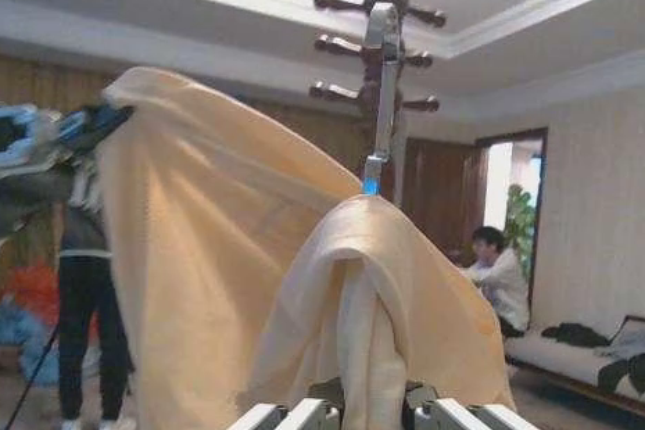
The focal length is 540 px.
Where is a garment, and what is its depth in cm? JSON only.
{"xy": [501, 280], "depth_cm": 391.7}
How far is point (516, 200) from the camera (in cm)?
501.1
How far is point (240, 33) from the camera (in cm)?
395.1
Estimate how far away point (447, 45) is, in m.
4.119
